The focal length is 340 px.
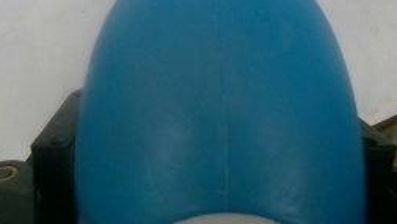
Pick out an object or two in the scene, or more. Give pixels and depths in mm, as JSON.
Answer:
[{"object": "blue bottle", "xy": [218, 118], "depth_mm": 66}]

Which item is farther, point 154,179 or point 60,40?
point 60,40

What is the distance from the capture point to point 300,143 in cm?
6.6

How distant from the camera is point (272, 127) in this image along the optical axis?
66 millimetres

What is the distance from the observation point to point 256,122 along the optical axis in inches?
2.59

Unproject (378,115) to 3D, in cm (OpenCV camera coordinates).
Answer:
(11.4, 0.1, 23.0)

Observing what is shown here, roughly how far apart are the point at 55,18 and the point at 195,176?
7.01 inches

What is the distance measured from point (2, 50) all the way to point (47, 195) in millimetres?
170

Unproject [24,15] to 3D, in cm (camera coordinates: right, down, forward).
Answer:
(-10.9, -6.0, 19.9)

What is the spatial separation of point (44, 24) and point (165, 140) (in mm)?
175

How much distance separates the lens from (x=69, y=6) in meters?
0.198

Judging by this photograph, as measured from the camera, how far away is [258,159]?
6.4cm

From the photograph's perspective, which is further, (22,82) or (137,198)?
(22,82)

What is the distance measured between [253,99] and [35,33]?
0.183m

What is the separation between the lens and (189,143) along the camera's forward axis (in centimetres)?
6.4

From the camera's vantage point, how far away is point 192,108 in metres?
0.066

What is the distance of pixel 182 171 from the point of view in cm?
6.2

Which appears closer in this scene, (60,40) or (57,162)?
(57,162)
